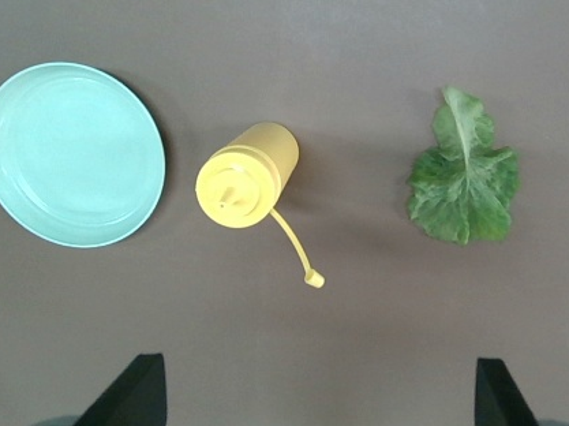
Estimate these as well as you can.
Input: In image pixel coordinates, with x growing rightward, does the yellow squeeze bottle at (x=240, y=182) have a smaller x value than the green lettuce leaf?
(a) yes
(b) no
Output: a
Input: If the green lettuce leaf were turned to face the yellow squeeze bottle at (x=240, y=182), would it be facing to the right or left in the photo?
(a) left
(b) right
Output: a
